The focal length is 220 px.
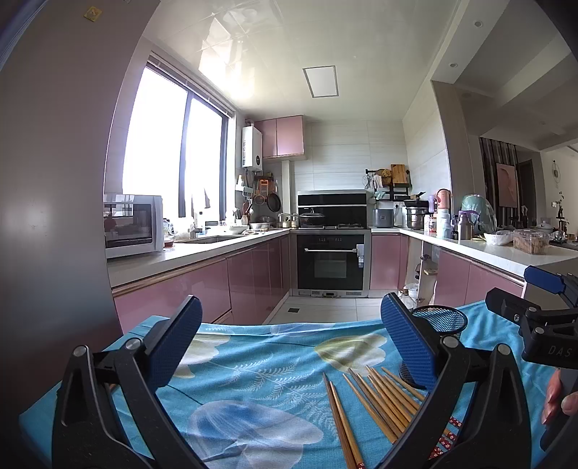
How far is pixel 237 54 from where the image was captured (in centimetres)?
134.6

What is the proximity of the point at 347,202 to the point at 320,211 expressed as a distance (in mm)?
360

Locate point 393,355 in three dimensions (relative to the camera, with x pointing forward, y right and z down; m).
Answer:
(0.301, 0.171, 0.203)

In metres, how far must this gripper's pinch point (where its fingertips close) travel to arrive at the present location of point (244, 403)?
0.207

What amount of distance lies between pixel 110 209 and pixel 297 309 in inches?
75.58

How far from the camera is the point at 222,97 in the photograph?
2027mm

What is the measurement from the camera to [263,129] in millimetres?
2782

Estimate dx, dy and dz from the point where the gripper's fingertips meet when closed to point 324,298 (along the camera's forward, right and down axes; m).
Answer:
(2.305, 0.379, 0.709)

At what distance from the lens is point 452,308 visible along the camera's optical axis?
24.8 cm

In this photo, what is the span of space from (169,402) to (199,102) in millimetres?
2385

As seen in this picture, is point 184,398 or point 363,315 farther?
point 363,315

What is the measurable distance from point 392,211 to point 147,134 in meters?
2.488

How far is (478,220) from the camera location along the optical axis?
1.190 meters

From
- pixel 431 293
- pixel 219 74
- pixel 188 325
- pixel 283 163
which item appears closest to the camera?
pixel 188 325

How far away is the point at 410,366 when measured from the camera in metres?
0.071

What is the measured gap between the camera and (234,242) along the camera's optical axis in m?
1.301

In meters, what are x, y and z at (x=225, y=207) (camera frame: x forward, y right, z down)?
(2.463, -0.750, -0.296)

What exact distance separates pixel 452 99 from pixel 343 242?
1.897 meters

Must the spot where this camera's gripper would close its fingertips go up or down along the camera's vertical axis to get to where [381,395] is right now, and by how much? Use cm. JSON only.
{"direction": "down", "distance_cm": 17.5}

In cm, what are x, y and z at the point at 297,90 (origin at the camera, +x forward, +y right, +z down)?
(203.2, 7.5, -153.0)

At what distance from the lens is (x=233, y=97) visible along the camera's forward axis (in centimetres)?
208.7

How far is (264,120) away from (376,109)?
1.501 meters

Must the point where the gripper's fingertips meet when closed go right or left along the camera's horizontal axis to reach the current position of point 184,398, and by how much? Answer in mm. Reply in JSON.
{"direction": "left", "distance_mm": 139}

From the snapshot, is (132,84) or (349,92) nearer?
(132,84)

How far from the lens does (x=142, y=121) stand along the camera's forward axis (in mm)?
1175

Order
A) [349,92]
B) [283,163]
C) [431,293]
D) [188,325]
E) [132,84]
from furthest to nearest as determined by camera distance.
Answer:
1. [283,163]
2. [349,92]
3. [431,293]
4. [132,84]
5. [188,325]

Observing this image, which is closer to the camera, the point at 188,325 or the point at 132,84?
the point at 188,325
